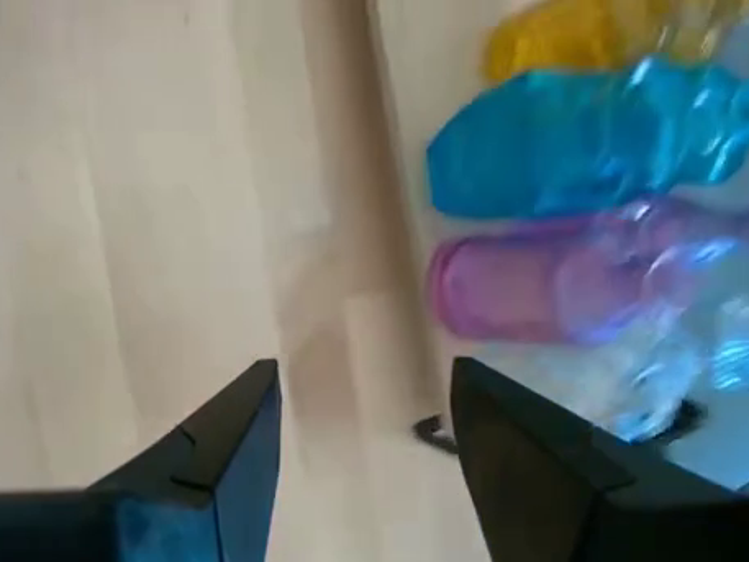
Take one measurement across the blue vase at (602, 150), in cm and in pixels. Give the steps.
Real size ≈ 6.6 cm
Opposite edges: (593, 74), (609, 207)
Size in the image = √((609 − 593)² + (207 − 74)²) = 134 px
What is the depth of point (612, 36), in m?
0.31
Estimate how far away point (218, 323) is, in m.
0.32
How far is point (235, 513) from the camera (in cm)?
6.4
